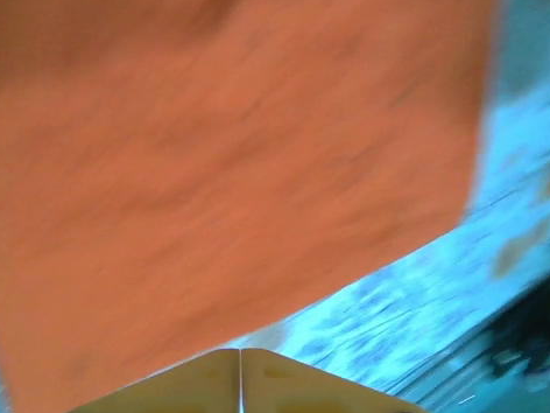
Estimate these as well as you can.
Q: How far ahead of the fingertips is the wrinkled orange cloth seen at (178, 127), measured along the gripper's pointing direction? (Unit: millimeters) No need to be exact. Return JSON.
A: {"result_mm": 97}
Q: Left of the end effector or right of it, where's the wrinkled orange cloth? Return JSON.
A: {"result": "left"}
